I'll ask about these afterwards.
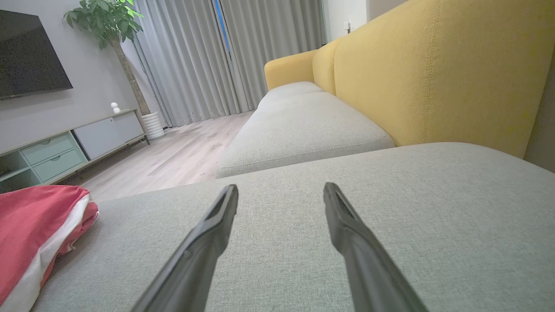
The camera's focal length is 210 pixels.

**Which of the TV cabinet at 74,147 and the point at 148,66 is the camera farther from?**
The point at 148,66

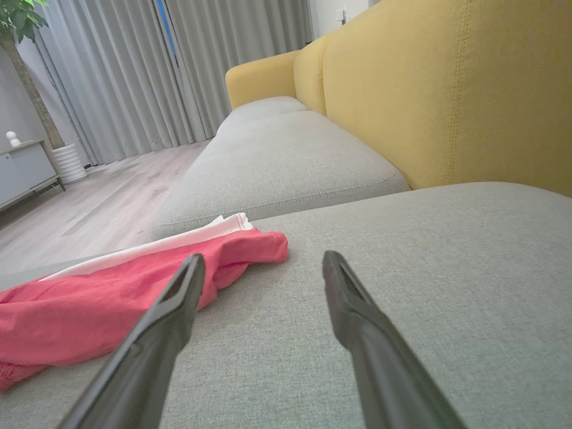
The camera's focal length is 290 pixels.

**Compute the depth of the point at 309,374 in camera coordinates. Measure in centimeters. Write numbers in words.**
Nineteen centimetres

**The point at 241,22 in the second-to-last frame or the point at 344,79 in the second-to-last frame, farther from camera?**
The point at 241,22 in the second-to-last frame

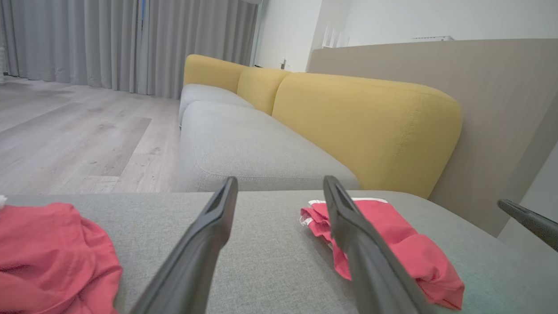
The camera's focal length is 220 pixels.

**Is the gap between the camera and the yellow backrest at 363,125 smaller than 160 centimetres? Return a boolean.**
True

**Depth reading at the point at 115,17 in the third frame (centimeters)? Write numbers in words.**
Two hundred sixty-three centimetres

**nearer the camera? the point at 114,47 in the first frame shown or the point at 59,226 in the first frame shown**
The point at 59,226 in the first frame shown

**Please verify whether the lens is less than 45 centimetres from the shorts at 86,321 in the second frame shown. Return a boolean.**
True

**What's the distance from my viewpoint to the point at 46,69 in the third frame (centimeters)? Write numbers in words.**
Two hundred fifty-one centimetres

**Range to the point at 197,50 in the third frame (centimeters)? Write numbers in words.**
Three hundred eleven centimetres

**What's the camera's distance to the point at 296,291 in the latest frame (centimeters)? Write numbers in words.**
Twenty-one centimetres

